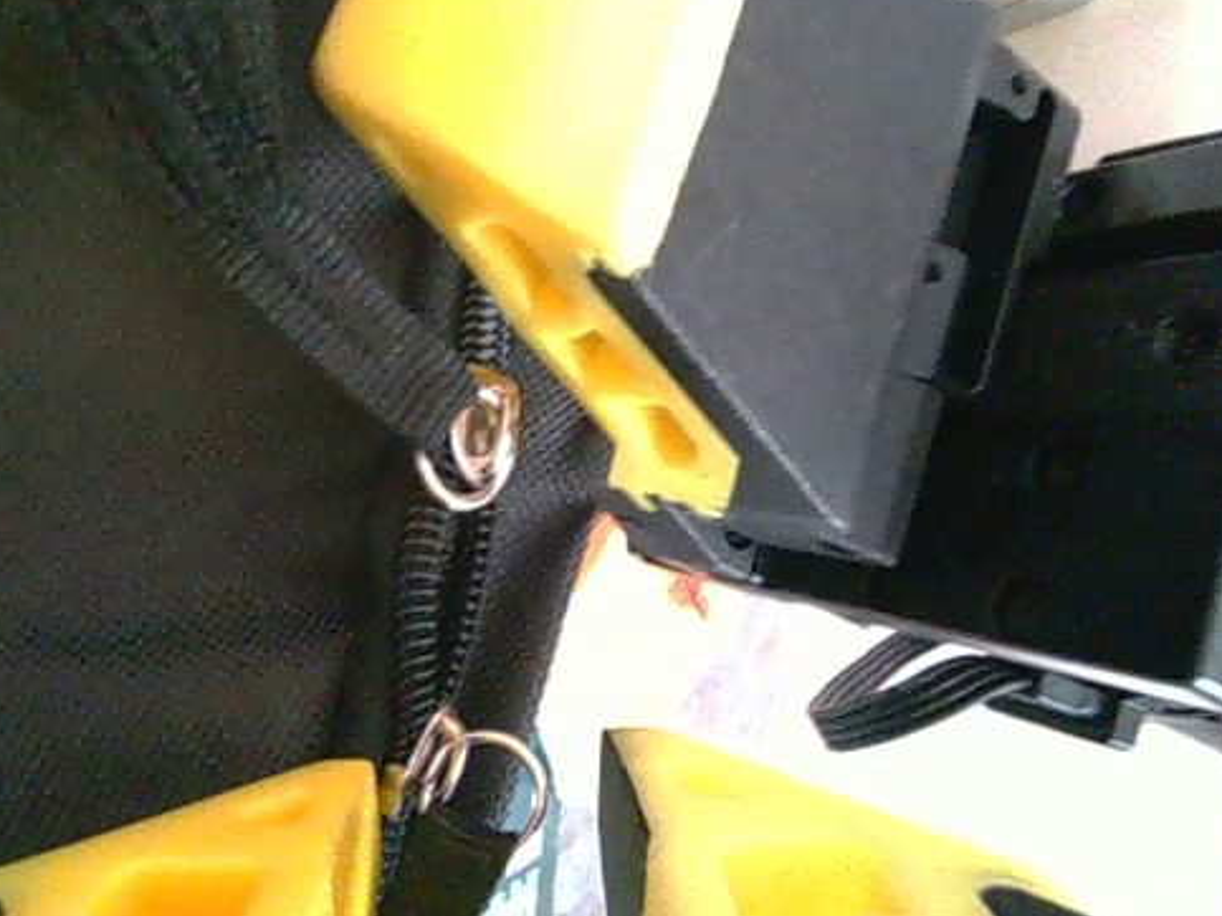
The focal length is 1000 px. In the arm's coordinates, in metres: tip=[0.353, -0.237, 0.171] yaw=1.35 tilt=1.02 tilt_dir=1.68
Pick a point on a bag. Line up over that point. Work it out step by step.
Bag: at (56, 555)
Going straight down, the gripper lands at: (419, 757)
Gap right in the picture ≈ -0.020 m
Gap up in the picture ≈ 0.022 m
Picture right, in the arm's axes = (cos(yaw), sin(yaw)) = (cos(1.35), sin(1.35)) = (0.219, 0.976)
Picture up, in the arm's axes = (-sin(yaw), cos(yaw)) = (-0.976, 0.219)
Move = gap right × picture right + gap up × picture up = -0.020 × (0.219, 0.976) + 0.022 × (-0.976, 0.219) = (-0.026, -0.015) m
New position = tip + move = (0.353, -0.237) + (-0.026, -0.015) = (0.327, -0.252) m
Distance to move = √((-0.026)² + (-0.015)²) = 0.030 m
Lined up before moving (within 0.02 m)? 0.030 ≥ 0.02, so no
